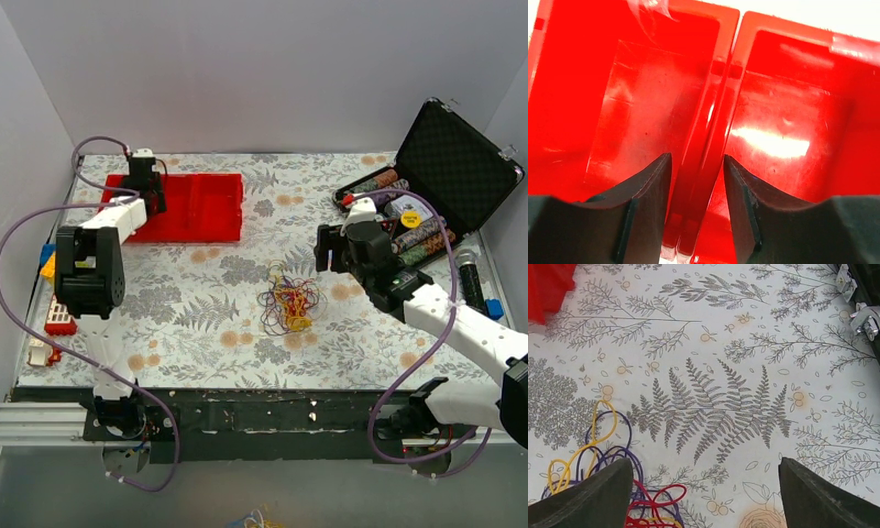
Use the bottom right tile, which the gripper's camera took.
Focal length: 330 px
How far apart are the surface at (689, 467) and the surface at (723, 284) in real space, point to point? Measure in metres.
Best guess: 0.187 metres.
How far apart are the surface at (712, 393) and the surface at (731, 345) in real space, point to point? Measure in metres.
Best guess: 0.052 metres.
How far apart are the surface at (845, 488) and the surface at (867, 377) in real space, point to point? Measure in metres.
Best guess: 0.102 metres.
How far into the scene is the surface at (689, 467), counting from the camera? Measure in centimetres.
Looks like 29.5 centimetres.
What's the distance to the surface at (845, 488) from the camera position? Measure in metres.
0.273 metres.
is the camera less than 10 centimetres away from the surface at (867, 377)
no
